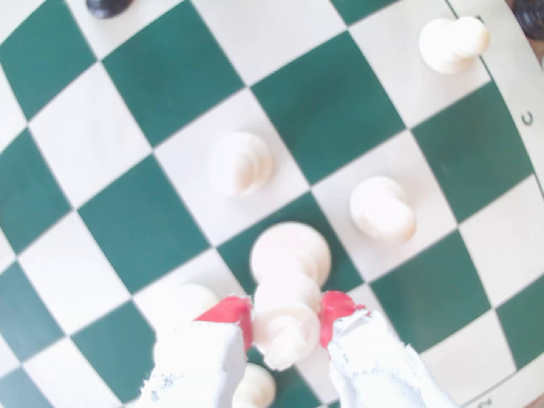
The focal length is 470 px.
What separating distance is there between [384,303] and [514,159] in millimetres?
71

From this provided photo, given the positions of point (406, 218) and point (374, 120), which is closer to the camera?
point (406, 218)

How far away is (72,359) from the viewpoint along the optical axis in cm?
16.8

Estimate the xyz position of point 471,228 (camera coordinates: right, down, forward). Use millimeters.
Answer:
(70, 8, 151)

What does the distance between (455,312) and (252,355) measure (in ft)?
0.252

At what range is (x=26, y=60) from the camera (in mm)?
147

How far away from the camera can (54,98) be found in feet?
0.490

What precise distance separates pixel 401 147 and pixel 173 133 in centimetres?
7.5

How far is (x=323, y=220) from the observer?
15.3 centimetres

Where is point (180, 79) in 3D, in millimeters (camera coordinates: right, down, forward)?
(-30, -41, 147)

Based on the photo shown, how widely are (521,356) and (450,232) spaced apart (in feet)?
0.226

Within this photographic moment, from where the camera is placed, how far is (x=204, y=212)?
154 millimetres

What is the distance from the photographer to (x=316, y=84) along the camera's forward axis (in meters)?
0.145

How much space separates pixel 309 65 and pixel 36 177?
0.107 meters

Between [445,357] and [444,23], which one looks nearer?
[444,23]

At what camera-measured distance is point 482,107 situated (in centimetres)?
14.3

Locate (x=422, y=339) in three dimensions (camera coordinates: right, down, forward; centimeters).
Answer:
(5.6, 5.0, 15.9)

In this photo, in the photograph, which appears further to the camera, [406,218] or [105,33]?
[105,33]

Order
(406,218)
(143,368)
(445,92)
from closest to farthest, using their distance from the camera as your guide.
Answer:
(406,218) → (445,92) → (143,368)

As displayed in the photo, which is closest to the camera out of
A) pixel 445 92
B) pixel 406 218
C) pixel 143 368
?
pixel 406 218

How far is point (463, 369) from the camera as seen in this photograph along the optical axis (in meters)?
0.161

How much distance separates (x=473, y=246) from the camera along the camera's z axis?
0.499 feet
